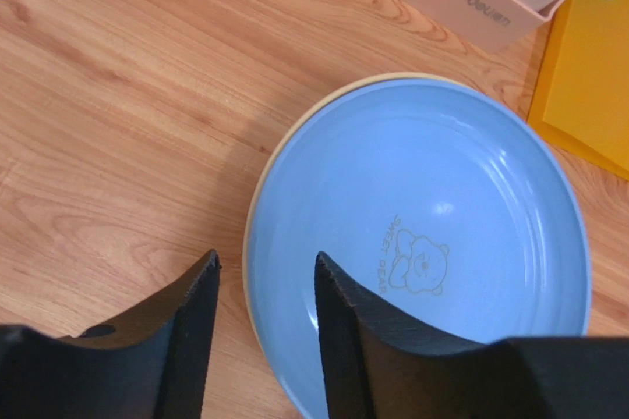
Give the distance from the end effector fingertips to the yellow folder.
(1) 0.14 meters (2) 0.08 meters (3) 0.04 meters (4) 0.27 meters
4
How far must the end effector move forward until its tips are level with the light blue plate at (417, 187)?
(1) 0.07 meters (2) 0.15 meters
1
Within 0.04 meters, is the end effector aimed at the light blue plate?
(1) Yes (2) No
2
